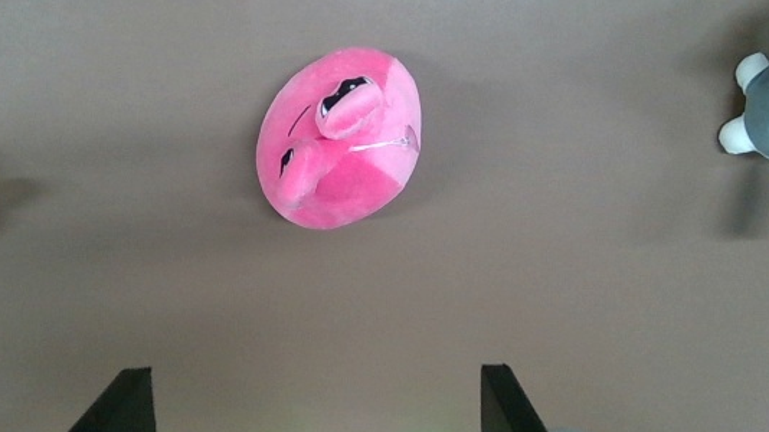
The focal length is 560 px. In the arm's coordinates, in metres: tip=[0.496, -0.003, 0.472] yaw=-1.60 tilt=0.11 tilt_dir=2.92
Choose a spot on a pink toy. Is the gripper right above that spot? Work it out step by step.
Pink toy: at (339, 137)
Spot straight below the gripper: (346, 156)
Error right in the image ≈ -0.006 m
Error up in the image ≈ 0.021 m
Image right, in the arm's axes = (cos(yaw), sin(yaw)) = (cos(-1.60), sin(-1.60)) = (-0.029, -1.000)
Image up, in the arm's axes = (-sin(yaw), cos(yaw)) = (1.000, -0.029)
Move = error right × image right + error up × image up = -0.006 × (-0.029, -1.000) + 0.021 × (1.000, -0.029) = (0.021, 0.005) m
Target = tip + move = (0.496, -0.003) + (0.021, 0.005) = (0.517, 0.002) m
Length of the move = √(0.021² + 0.005²) = 0.022 m
Lined up (within 0.02 m)? 0.022 ≥ 0.02, so no
